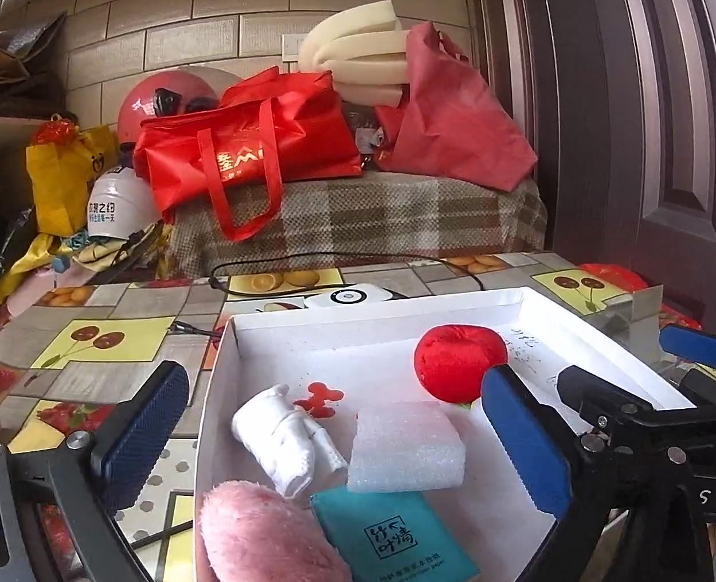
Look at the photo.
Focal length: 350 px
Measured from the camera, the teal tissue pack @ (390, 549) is 0.115m away.
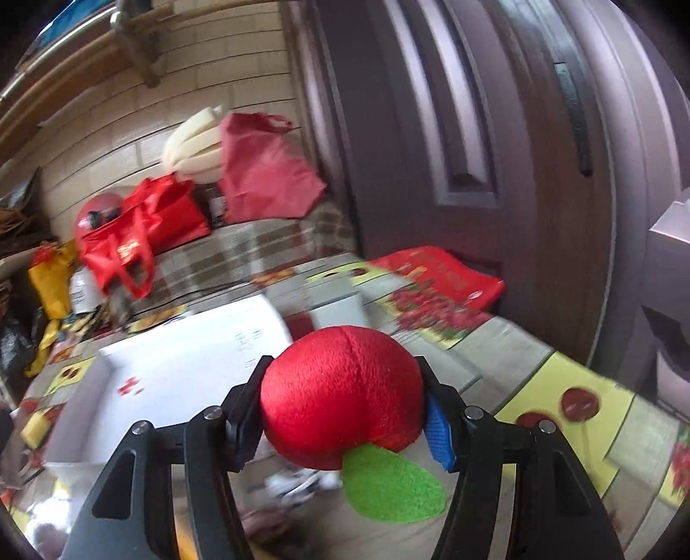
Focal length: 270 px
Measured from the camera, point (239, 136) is 0.551m away.
